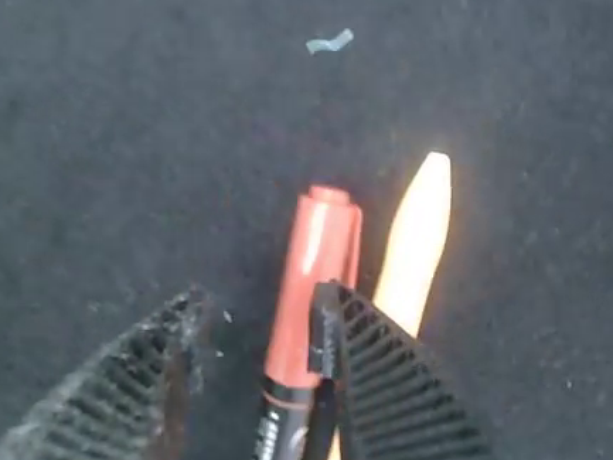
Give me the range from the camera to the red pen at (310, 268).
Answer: ~130 mm
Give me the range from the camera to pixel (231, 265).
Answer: ~140 mm
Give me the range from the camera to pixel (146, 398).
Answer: ~93 mm
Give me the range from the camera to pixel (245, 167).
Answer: ~137 mm
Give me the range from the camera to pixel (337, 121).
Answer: ~138 mm
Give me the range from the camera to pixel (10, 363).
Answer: ~137 mm
